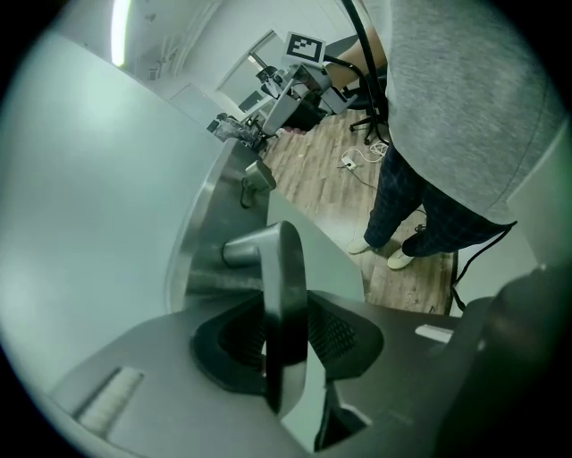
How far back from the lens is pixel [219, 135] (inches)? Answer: 89.2in
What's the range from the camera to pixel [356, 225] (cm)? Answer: 96.8cm
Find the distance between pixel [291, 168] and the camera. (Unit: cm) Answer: 174.9cm
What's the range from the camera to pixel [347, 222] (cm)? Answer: 102.2cm
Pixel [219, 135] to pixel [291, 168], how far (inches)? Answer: 73.2in
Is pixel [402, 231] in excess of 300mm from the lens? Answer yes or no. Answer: Yes
